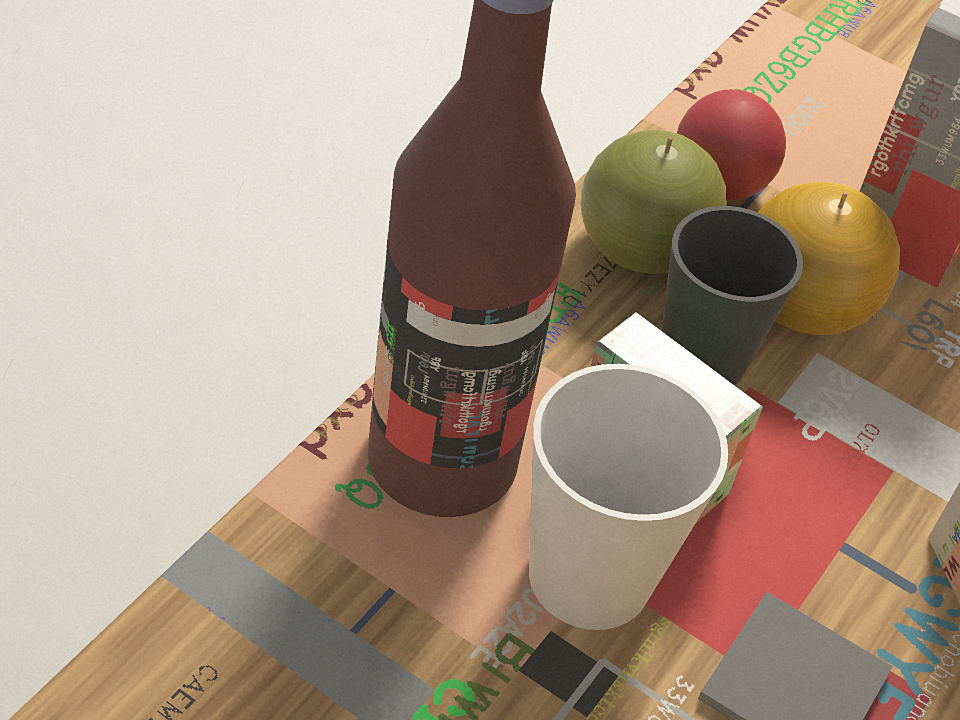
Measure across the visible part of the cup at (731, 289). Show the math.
Actual span: about 6.1 cm
Endpoints: (670, 254), (776, 316)
Span in the image = sqrt((776 - 670)^2 + (316 - 254)^2) = 123 px
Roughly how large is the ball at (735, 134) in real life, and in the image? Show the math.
Actual span: about 6.1 cm
Endpoints: (706, 95), (770, 181)
Span in the image = sqrt((770 - 706)^2 + (181 - 95)^2) = 107 px
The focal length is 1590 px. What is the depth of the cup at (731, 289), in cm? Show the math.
Distance = focal length * actual span / span in the image = 1590 * 6.1 / 123 = 78.9 cm
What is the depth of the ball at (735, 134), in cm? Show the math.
Distance = focal length * actual span / span in the image = 1590 * 6.1 / 107 = 90.6 cm
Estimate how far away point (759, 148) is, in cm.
89.9
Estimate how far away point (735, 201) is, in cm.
94.5
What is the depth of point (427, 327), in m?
0.68
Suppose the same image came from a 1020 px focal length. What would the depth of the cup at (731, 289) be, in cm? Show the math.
Distance = focal length * actual span / span in the image = 1020 * 6.1 / 123 = 50.6 cm
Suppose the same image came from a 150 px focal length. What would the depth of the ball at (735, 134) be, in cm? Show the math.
Distance = focal length * actual span / span in the image = 150 * 6.1 / 107 = 8.6 cm
